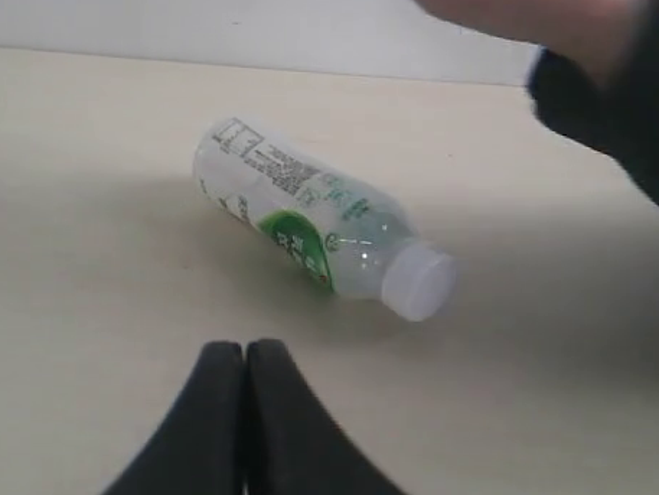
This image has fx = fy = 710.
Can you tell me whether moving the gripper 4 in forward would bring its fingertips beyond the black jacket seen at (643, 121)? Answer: no
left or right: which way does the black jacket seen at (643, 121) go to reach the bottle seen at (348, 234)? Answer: left
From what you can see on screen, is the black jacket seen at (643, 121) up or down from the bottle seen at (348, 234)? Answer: up
